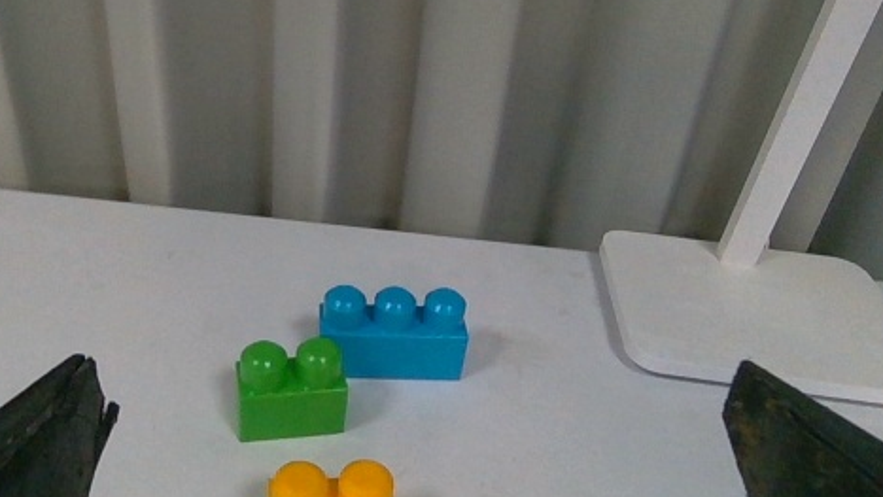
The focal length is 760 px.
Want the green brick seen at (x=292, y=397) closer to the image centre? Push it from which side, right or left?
left
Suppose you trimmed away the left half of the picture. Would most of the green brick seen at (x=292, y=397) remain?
no
